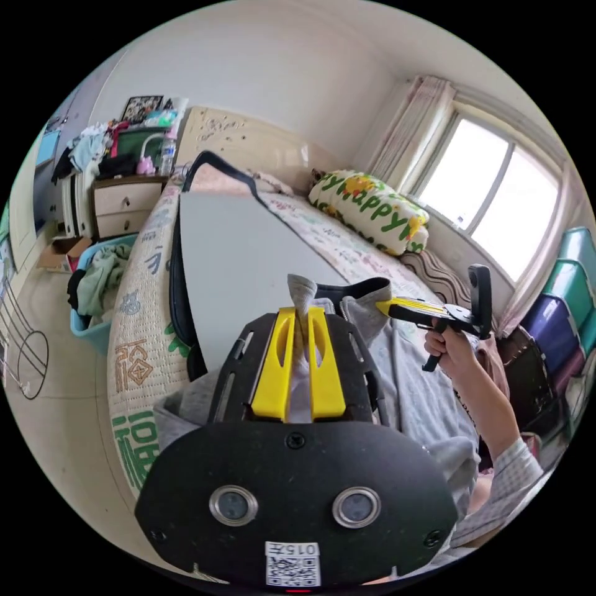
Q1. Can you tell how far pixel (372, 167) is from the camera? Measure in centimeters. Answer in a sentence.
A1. Looking through the camera, pixel (372, 167) is about 181.4 centimeters away.

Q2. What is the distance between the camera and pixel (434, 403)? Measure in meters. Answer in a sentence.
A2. Along the camera's viewing axis, pixel (434, 403) is 0.363 meters out.

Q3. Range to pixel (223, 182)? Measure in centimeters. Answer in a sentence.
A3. From the lens, pixel (223, 182) is about 104.4 centimeters away.

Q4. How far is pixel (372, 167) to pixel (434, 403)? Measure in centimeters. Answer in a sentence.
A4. Going straight from pixel (372, 167) to pixel (434, 403) covers 264.4 centimeters.

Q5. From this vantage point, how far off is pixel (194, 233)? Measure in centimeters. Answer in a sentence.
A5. The camera sees pixel (194, 233) at a depth of 51.5 centimeters.

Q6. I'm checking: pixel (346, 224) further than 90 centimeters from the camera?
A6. Yes

